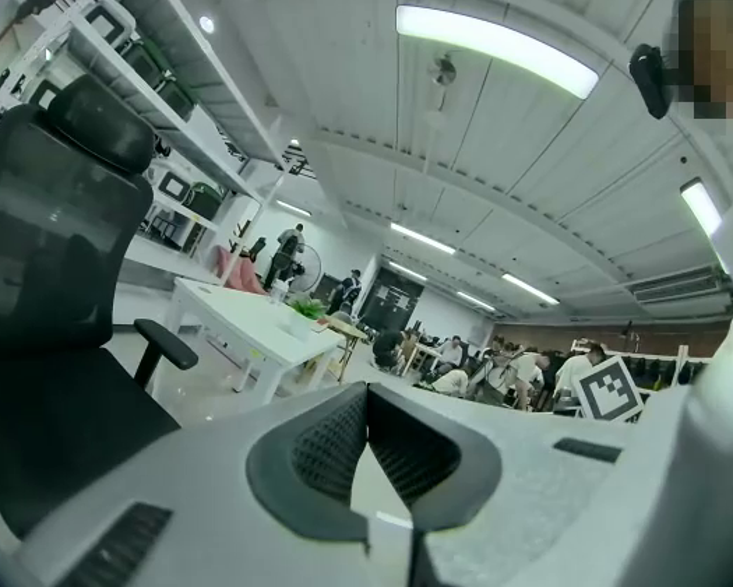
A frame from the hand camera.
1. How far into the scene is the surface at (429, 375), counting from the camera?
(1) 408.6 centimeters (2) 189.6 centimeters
1
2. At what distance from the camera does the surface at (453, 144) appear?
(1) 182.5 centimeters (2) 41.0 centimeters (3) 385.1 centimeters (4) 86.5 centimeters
1
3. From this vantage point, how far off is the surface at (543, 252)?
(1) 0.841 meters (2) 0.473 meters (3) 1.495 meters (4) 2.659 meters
4
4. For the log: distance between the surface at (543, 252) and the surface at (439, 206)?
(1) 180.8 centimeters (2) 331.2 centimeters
1
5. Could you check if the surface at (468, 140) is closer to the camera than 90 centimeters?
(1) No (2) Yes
1
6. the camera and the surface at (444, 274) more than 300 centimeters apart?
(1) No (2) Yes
2
